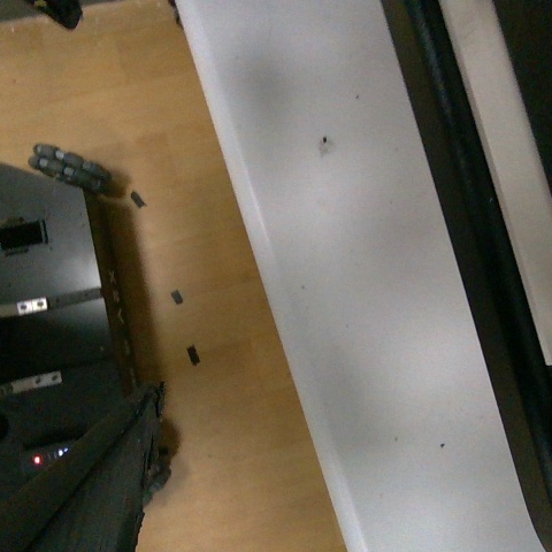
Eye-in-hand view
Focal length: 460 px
What's the straight-line gap from fingertip to the handle near (465, 230)? -> Distance from the fingertips to the handle near (465, 230): 0.04 metres.
